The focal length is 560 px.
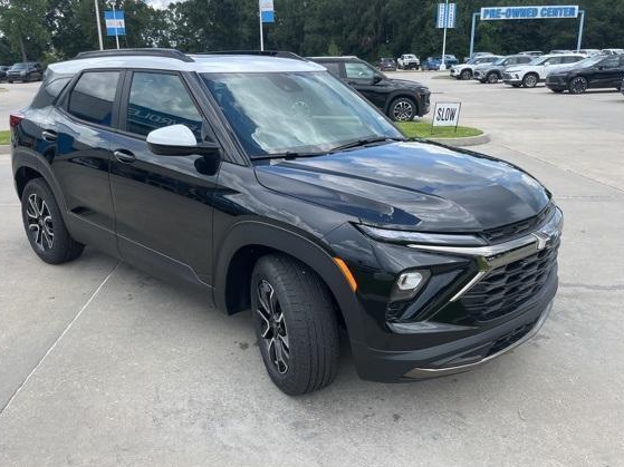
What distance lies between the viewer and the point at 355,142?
11.8 feet

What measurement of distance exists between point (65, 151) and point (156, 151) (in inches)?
67.5

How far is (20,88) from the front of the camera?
37364 mm

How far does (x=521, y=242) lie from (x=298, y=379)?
129cm

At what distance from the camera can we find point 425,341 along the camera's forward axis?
8.27 feet

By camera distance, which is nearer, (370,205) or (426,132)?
(370,205)

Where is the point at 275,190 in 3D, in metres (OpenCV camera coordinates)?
(-0.19, -0.22, 2.87)

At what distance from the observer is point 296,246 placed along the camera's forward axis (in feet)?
8.81

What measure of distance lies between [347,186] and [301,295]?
0.58 metres

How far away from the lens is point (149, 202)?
142 inches

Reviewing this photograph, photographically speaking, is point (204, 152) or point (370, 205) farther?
point (204, 152)

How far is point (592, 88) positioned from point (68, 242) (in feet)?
85.1

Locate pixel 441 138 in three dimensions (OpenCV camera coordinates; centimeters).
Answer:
(250, -184, 1091)

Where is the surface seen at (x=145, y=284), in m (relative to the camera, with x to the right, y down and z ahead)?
(-1.37, 0.42, 4.59)

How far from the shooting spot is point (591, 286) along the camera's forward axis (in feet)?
14.8

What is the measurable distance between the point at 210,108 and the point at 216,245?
0.81 m

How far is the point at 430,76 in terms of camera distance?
170 feet

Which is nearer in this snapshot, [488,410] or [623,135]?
[488,410]

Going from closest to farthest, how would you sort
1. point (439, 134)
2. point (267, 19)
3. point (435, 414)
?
1. point (435, 414)
2. point (439, 134)
3. point (267, 19)

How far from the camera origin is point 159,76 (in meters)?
3.67

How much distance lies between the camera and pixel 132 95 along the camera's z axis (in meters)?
3.83

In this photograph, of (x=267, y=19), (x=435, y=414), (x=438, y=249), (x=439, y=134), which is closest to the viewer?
(x=438, y=249)

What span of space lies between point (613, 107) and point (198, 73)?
18629 mm
